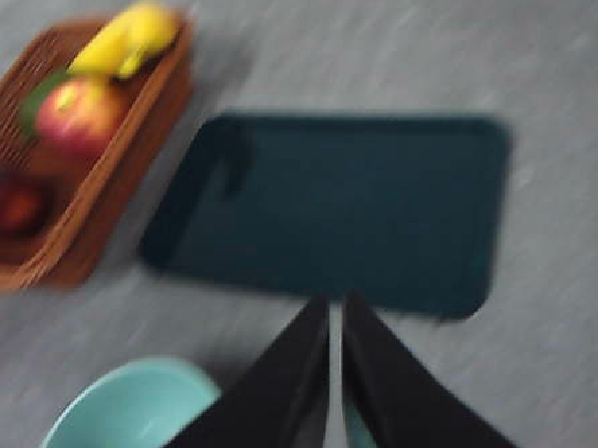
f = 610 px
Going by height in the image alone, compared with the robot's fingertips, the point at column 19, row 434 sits lower.
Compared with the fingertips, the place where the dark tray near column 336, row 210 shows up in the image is higher.
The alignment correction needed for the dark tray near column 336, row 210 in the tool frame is 2 millimetres right and 116 millimetres down.
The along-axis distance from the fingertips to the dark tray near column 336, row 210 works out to 295 millimetres.
